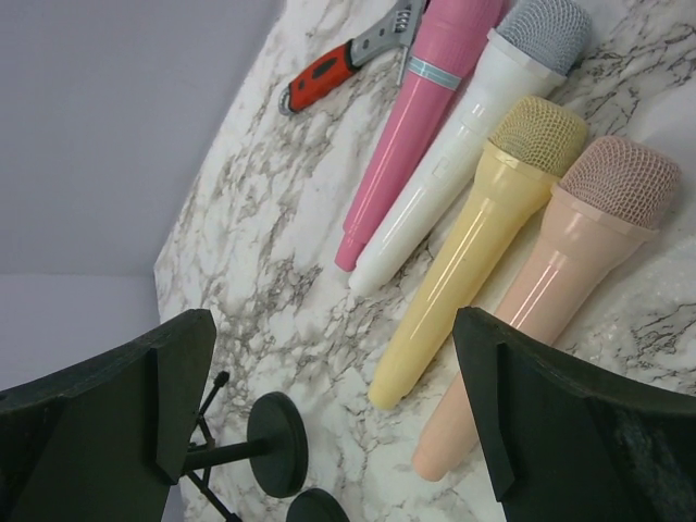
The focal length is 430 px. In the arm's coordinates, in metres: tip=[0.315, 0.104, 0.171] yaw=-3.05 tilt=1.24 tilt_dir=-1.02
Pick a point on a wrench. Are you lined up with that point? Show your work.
Wrench: at (348, 54)
Going straight down, the gripper lands at: (522, 318)
Gap right in the picture ≈ -0.160 m
Gap up in the picture ≈ 0.241 m
Picture right, in the arm's axes = (cos(yaw), sin(yaw)) = (cos(-3.05), sin(-3.05)) = (-0.996, -0.091)
Picture up, in the arm's axes = (-sin(yaw), cos(yaw)) = (0.091, -0.996)
Move = gap right · picture right + gap up · picture up = -0.160 · (-0.996, -0.091) + 0.241 · (0.091, -0.996) = (0.181, -0.225) m
Goal = tip + move = (0.315, 0.104) + (0.181, -0.225) = (0.496, -0.121) m
Length of the move = √(0.181² + (-0.225)²) = 0.289 m
Lined up (within 0.02 m)? 0.289 ≥ 0.02, so no
